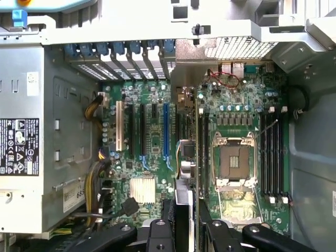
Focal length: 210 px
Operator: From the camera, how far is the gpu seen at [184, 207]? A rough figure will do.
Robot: roughly 5 in
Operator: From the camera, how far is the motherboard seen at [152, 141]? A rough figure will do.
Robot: roughly 14 in
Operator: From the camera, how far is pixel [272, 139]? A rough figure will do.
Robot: roughly 14 in
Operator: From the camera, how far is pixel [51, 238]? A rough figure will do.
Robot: roughly 12 in
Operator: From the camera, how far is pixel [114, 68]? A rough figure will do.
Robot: roughly 12 in
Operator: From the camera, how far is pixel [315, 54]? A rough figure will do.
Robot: roughly 9 in
